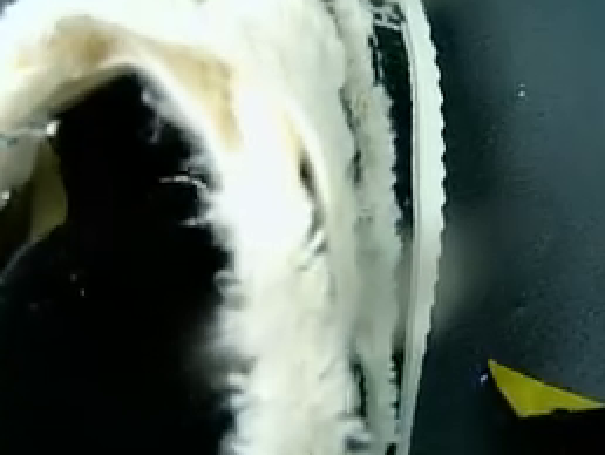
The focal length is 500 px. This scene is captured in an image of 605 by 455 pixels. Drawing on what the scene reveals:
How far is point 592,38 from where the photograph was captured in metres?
0.126

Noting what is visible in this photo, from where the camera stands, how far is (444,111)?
0.424ft

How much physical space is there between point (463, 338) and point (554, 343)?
0.027 m

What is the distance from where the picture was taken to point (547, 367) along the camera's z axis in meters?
0.122

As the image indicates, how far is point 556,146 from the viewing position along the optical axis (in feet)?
0.411

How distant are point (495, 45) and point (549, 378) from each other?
0.322 ft

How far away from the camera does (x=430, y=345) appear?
12.5 centimetres

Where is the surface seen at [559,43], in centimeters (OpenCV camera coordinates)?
(7.6, -5.6, 12.7)

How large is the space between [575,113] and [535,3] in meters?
0.038

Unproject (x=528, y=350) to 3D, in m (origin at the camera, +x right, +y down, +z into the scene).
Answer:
(0.061, 0.035, 0.123)

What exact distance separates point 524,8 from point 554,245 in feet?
0.240

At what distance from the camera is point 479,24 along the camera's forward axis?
130 mm

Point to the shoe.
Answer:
(200, 317)

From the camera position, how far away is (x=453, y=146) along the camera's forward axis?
0.128 metres

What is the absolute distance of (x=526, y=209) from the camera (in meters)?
0.125
